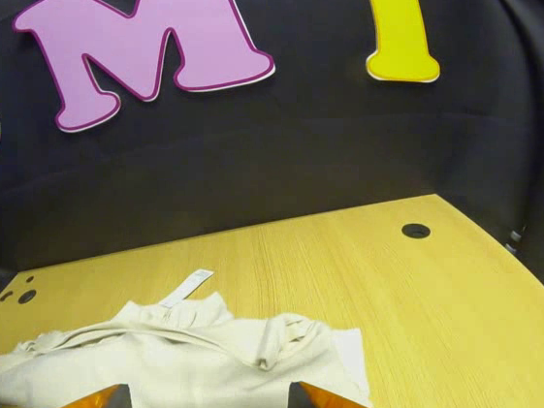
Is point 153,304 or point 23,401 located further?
point 153,304

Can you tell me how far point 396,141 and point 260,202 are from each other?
32.4 cm

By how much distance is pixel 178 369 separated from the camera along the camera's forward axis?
12.60 inches

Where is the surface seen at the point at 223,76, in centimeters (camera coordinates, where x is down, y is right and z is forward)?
(-23.7, -6.5, 46.4)

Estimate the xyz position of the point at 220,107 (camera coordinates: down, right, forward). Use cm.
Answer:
(-18.7, -7.7, 50.0)

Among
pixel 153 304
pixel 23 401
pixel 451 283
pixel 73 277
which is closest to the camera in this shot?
pixel 23 401

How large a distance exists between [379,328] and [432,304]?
3.68 inches

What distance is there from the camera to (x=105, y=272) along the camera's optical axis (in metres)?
0.620

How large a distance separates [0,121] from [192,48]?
1.226 feet

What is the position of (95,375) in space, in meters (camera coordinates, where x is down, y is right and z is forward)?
(0.258, -0.230, 0.309)

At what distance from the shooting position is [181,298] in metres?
0.492

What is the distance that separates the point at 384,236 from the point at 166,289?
0.434 meters

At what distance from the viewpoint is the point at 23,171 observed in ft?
1.533

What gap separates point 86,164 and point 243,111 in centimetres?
30.4

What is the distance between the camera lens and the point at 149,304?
1.607ft

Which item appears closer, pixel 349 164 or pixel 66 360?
pixel 66 360

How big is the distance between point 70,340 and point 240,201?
44.0cm

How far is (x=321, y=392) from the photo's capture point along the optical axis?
0.387 ft

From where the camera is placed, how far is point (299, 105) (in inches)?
20.53

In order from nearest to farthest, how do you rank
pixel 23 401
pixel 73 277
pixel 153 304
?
pixel 23 401 < pixel 153 304 < pixel 73 277

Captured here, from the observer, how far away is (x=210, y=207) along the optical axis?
62.3 cm

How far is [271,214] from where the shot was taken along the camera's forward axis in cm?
66.9
